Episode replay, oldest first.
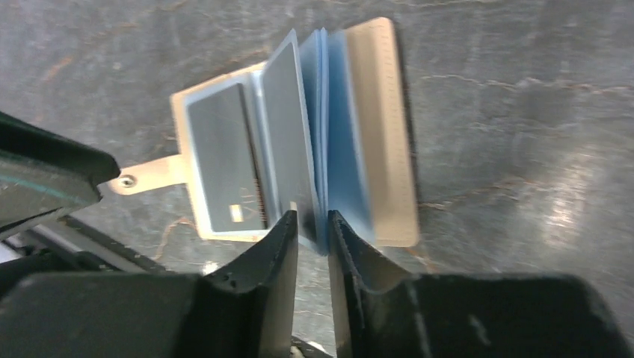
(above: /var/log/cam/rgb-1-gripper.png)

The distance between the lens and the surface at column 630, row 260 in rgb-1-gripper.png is 11 cm.
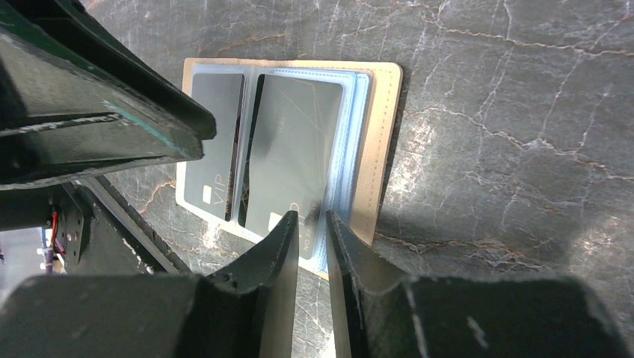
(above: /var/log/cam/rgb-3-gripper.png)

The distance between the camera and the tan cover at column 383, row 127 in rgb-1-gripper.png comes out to 15 cm.
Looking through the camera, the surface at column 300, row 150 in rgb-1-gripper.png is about 15 cm away.
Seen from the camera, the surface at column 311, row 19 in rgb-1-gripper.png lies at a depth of 16 cm.
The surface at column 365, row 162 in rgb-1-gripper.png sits 16 cm from the camera.
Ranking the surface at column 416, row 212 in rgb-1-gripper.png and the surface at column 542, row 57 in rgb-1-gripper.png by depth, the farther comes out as the surface at column 416, row 212 in rgb-1-gripper.png.
